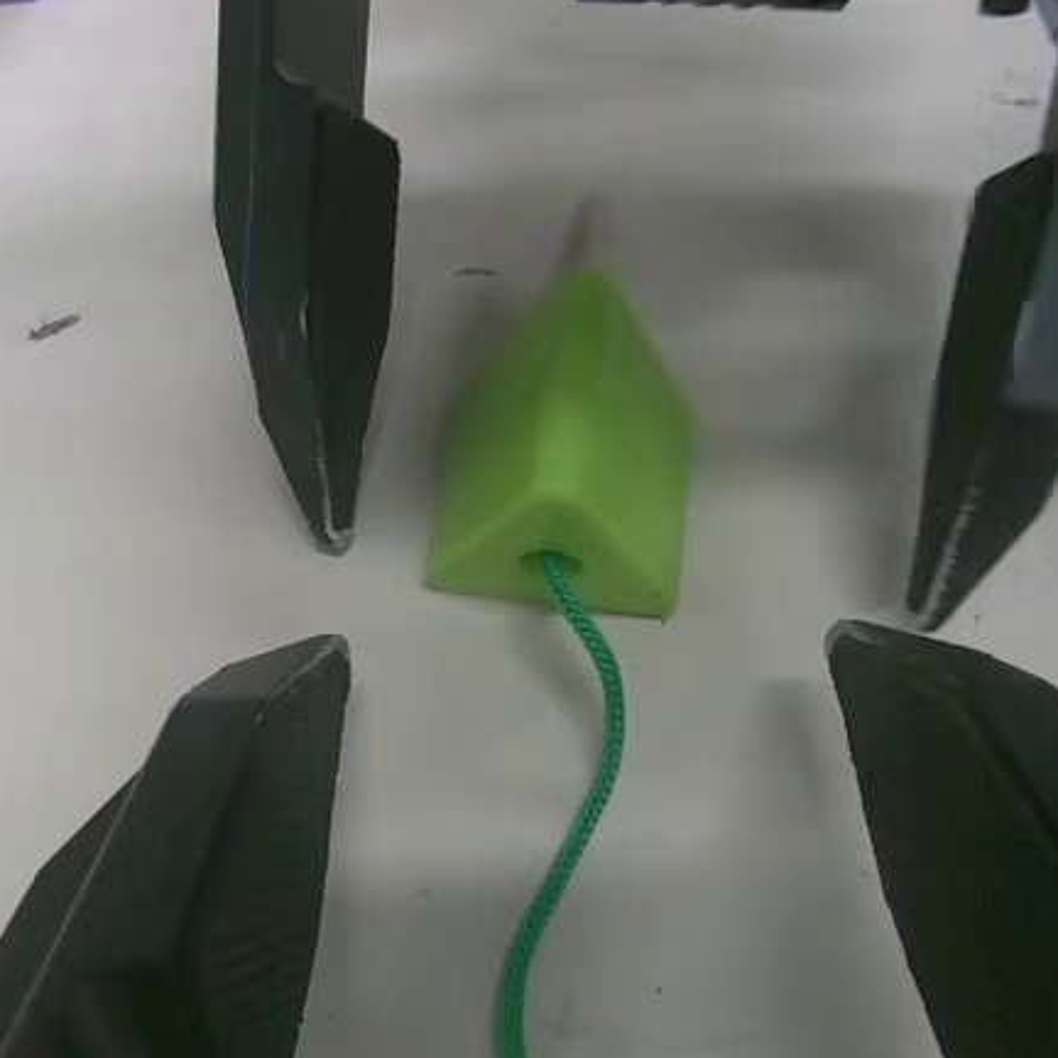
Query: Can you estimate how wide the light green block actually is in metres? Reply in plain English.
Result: That'd be about 0.031 metres.
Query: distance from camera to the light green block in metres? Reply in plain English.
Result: It's roughly 0.105 metres from the lens.
